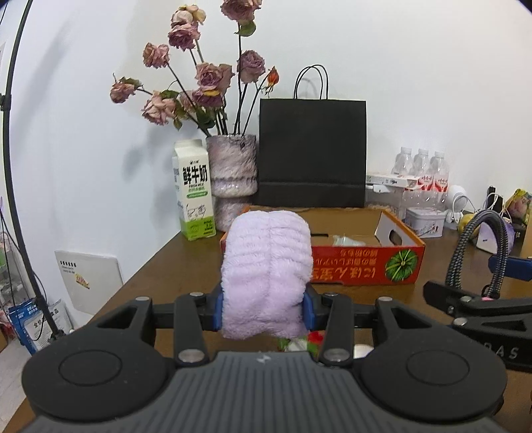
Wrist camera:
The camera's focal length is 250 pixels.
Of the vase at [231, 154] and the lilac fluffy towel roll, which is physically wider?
The vase
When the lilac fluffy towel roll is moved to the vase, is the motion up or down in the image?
Up
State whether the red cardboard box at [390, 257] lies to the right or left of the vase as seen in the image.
Right
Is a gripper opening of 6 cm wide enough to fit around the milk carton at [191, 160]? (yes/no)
No
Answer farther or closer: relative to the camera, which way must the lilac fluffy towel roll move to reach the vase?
Farther
